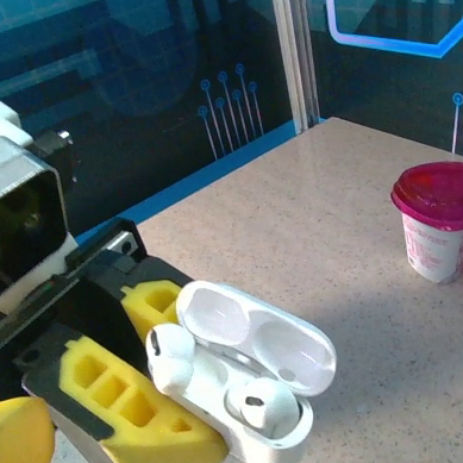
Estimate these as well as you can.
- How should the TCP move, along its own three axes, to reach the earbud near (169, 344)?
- Left: 3.4 cm, down: 2.1 cm and forward: 5.2 cm
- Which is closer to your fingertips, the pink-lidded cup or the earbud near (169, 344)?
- The earbud
